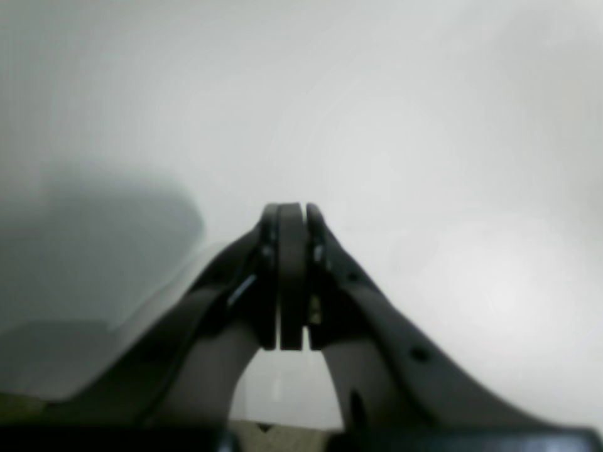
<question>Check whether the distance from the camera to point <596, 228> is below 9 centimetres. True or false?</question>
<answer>false</answer>
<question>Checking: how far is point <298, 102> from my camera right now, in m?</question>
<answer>0.174</answer>
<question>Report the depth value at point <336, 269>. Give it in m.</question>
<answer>0.088</answer>
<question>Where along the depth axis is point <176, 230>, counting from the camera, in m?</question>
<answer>0.163</answer>
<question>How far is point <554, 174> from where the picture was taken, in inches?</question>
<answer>7.7</answer>
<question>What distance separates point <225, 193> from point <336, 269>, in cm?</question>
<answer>9.5</answer>
